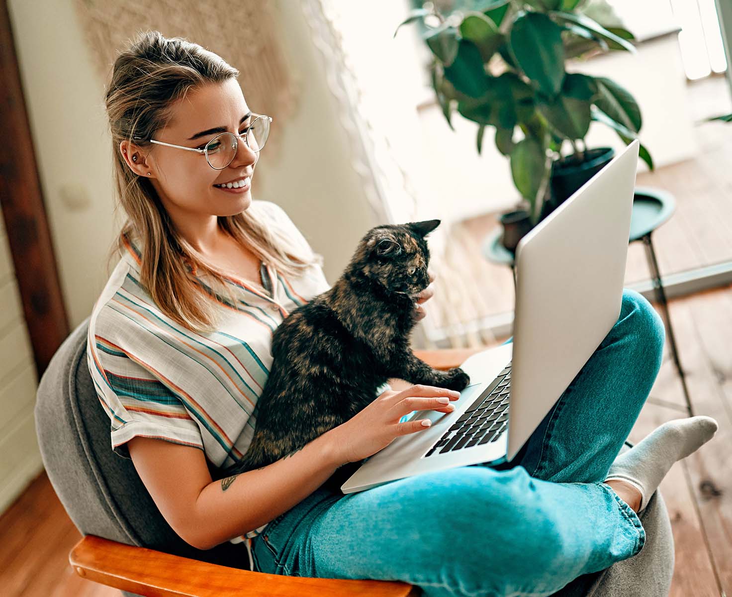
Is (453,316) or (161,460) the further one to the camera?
(453,316)

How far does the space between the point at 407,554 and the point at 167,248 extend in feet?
2.38

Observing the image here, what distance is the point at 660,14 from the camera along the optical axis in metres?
2.59

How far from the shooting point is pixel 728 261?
2.66 metres

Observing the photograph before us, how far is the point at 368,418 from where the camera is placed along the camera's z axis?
1063 millimetres

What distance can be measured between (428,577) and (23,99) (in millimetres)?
2366

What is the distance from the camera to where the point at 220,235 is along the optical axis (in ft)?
4.71

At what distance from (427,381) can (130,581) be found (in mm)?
613

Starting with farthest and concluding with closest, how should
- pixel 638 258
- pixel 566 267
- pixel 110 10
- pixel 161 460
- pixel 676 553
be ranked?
pixel 638 258 → pixel 110 10 → pixel 676 553 → pixel 161 460 → pixel 566 267

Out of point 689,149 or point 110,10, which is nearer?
point 110,10

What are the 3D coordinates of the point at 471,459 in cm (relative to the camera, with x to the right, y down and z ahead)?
(16, 25, 97)

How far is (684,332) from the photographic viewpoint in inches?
93.9

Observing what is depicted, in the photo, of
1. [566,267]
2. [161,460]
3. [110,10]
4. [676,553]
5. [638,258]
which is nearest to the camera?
[566,267]

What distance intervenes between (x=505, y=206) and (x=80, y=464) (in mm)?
2525

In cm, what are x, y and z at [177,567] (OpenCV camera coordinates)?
(-31, 45, 105)

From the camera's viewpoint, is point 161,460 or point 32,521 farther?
point 32,521

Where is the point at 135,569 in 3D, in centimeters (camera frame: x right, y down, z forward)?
(-39, 46, 108)

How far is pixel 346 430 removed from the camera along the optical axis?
1.08m

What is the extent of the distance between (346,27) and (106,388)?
1.70 m

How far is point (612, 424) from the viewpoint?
3.67ft

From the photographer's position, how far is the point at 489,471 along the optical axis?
90cm

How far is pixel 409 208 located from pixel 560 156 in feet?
2.15

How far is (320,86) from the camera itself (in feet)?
7.88
